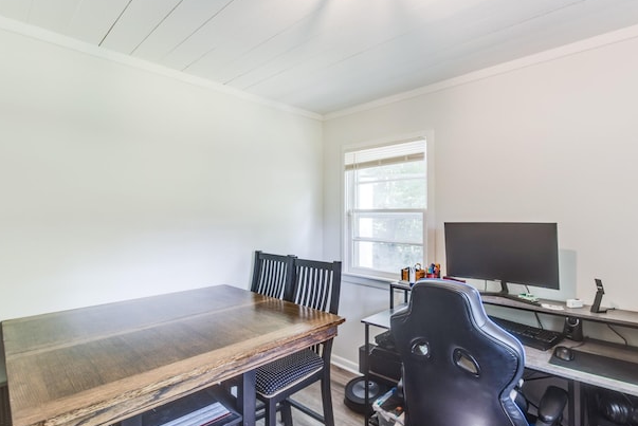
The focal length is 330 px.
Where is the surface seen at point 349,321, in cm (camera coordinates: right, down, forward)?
(29, 100, 307)

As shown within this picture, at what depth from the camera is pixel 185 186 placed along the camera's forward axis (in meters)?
2.44

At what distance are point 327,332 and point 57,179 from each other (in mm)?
1747

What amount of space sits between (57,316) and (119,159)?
96 centimetres

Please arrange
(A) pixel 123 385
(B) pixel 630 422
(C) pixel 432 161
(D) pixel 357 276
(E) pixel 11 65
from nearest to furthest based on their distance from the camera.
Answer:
(A) pixel 123 385, (B) pixel 630 422, (E) pixel 11 65, (C) pixel 432 161, (D) pixel 357 276

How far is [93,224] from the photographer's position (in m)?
2.05

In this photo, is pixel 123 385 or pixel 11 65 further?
pixel 11 65

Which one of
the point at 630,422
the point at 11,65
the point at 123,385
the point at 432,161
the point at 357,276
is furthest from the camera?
the point at 357,276

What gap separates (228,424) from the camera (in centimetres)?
143

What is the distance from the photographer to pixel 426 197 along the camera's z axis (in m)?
2.61

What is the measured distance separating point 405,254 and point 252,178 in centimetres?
145

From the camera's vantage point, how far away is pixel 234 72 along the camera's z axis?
7.82ft

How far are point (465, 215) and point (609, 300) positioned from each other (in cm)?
93

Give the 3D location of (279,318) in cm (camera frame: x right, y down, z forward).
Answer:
(-21, 57, 180)

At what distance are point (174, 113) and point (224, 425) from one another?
1979 mm

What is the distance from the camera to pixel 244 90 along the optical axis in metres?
2.74

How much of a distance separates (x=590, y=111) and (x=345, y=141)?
6.20 ft

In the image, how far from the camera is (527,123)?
211 centimetres

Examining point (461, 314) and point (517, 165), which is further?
point (517, 165)

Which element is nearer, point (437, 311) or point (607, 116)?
point (437, 311)

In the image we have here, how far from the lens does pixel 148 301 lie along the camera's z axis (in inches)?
82.9

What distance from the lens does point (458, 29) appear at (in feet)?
5.87

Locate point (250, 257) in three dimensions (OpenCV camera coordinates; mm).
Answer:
(-576, 374, 2820)
